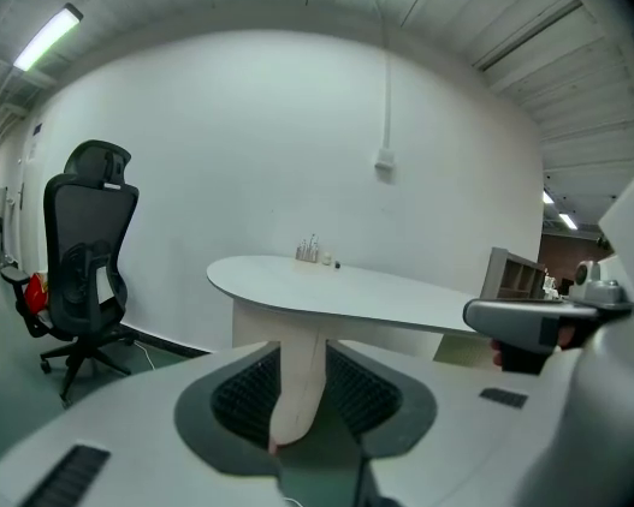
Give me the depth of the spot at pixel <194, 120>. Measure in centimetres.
72.4 cm
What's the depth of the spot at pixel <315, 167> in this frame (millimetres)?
841 mm
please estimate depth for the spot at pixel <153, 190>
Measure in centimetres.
74.9 cm
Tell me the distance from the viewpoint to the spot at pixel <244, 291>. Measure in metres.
0.390 m
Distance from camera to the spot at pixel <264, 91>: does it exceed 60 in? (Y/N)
N
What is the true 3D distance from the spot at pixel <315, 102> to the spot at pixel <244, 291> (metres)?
0.981 m
